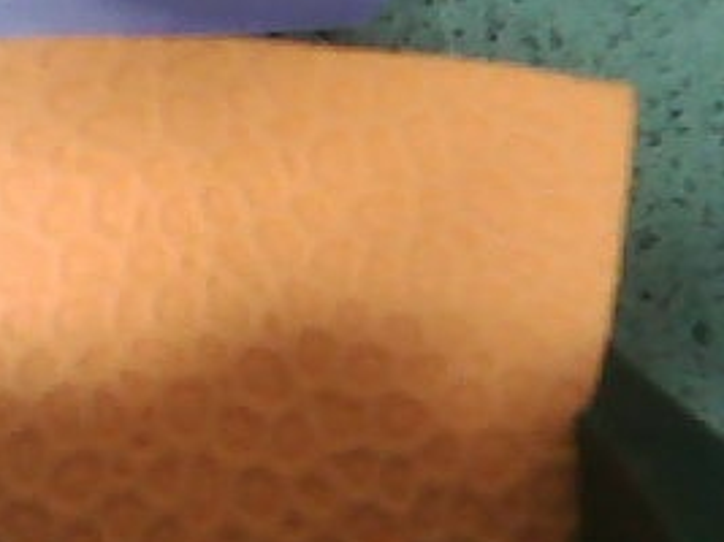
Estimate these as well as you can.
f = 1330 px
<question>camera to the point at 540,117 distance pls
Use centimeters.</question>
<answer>about 9.9 cm</answer>
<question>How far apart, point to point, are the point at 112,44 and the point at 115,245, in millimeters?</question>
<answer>about 14 mm</answer>
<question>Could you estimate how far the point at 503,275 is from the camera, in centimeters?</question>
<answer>about 9.9 cm</answer>
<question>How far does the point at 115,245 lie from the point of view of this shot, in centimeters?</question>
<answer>about 9.4 cm</answer>
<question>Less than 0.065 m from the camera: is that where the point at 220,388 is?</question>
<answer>no</answer>
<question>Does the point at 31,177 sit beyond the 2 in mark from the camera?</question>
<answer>yes</answer>
